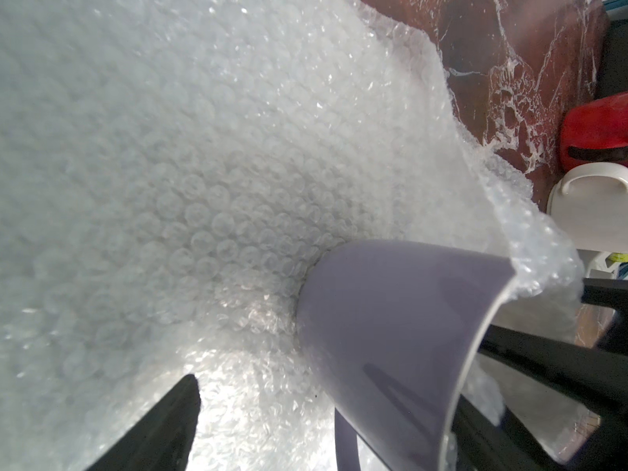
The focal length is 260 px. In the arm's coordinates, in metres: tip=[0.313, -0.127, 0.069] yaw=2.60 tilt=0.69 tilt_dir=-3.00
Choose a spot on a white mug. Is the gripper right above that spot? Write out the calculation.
White mug: at (607, 205)
Where the gripper would land: (266, 341)
Gap right in the image ≈ 0.362 m
Gap up in the image ≈ 0.067 m
Image right, in the arm's axes = (cos(yaw), sin(yaw)) = (cos(2.60), sin(2.60)) = (-0.857, 0.516)
Image up, in the arm's axes = (-sin(yaw), cos(yaw)) = (-0.516, -0.857)
Move = gap right × image right + gap up × image up = 0.362 × (-0.857, 0.516) + 0.067 × (-0.516, -0.857) = (-0.345, 0.129) m
Target = tip + move = (0.313, -0.127) + (-0.345, 0.129) = (-0.032, 0.002) m
Distance to move = √((-0.345)² + 0.129²) = 0.368 m
Lined up (within 0.02 m)? 0.368 ≥ 0.02, so no
